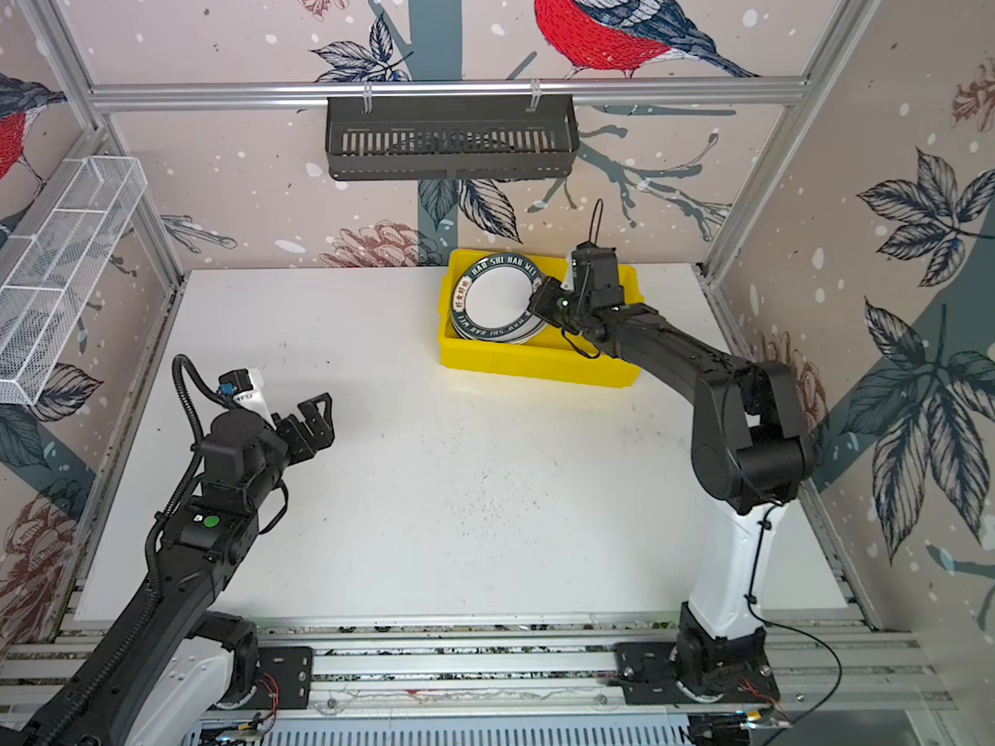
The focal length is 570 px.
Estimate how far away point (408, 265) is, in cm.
129.1
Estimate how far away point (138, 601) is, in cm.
50.7
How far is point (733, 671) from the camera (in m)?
0.680
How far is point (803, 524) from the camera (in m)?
0.888
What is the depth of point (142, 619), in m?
0.490
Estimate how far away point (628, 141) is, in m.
1.068
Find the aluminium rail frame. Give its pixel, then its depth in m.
(496, 668), 0.761 m
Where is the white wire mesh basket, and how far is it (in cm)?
(18, 339), 73.3 cm
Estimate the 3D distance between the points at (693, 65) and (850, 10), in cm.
21.6
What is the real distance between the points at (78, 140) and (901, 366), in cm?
130.9
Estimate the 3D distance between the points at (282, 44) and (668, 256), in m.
0.917
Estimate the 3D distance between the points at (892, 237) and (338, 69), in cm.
87.7
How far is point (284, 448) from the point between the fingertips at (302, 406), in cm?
11.8
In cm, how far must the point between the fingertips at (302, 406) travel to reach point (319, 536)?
21.8
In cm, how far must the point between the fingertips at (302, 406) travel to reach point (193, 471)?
22.9
